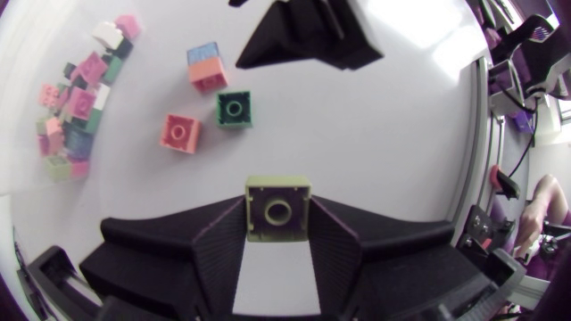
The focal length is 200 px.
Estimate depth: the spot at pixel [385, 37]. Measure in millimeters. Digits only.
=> 216
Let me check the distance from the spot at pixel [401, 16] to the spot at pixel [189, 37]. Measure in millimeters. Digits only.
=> 311
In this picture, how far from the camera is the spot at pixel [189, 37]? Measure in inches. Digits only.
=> 8.1
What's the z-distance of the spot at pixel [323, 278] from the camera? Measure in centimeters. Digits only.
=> 6.7
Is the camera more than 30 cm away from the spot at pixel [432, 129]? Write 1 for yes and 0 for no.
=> 0
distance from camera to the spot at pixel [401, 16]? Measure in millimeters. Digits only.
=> 224
